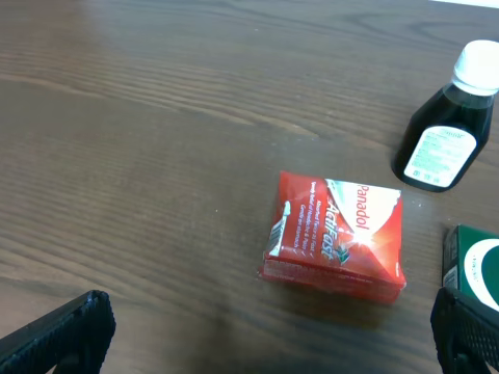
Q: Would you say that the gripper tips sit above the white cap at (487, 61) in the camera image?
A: No
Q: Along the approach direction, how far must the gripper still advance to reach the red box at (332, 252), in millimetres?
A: 92 mm
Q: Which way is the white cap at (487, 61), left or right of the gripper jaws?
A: Right
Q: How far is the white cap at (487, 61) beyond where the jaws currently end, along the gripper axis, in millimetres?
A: 138 mm
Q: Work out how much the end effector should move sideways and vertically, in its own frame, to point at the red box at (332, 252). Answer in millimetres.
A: 40 mm right, 51 mm down
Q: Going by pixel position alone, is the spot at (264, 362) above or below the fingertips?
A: Below
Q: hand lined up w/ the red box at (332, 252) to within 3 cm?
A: No
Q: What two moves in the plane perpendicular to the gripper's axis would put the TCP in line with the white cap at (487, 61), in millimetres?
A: 131 mm right, 52 mm up
